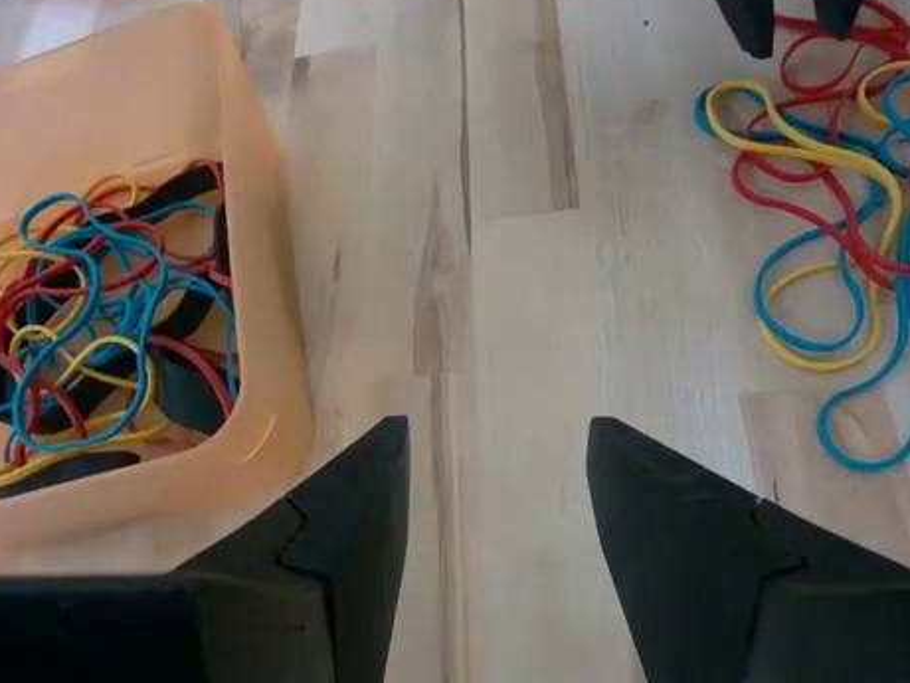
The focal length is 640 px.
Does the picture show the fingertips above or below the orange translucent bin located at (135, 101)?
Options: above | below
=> below
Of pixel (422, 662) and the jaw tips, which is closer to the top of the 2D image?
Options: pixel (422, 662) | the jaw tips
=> the jaw tips
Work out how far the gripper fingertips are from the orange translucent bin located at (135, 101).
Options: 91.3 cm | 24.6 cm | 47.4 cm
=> 24.6 cm
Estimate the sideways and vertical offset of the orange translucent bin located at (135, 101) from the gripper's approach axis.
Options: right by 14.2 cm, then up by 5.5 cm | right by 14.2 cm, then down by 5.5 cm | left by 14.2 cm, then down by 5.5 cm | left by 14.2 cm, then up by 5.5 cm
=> left by 14.2 cm, then up by 5.5 cm
